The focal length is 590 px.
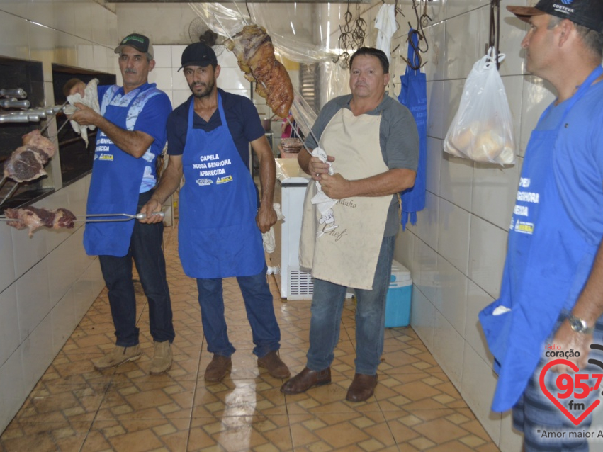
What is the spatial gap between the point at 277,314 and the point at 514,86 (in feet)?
8.34

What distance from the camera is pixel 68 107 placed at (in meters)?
2.82

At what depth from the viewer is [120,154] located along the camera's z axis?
3.20 m

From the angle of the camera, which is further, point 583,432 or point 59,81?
point 59,81

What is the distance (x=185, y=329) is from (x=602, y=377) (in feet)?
9.43

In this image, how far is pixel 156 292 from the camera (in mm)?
3391

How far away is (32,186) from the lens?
3.58m

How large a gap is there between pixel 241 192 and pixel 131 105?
2.56 ft

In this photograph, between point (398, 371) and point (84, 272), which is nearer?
point (398, 371)

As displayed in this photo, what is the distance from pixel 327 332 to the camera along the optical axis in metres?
3.11

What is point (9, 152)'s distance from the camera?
3.39 metres

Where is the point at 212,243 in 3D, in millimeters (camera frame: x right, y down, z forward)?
(-479, 93, 3148)

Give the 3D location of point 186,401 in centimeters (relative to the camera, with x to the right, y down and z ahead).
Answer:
(-61, 92, 308)

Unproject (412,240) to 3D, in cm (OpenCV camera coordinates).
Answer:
(78, 10, 409)

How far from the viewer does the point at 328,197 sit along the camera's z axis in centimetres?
288

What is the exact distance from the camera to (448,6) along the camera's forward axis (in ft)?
10.8

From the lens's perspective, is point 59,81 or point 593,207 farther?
point 59,81

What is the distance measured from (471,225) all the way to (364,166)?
0.62 meters

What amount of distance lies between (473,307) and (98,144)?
219 centimetres

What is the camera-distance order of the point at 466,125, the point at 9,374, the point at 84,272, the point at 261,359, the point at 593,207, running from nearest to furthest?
1. the point at 593,207
2. the point at 466,125
3. the point at 9,374
4. the point at 261,359
5. the point at 84,272

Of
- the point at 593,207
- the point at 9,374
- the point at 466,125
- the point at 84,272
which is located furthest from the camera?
the point at 84,272

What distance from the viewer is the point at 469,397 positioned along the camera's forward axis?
301 cm

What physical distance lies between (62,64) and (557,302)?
363 centimetres
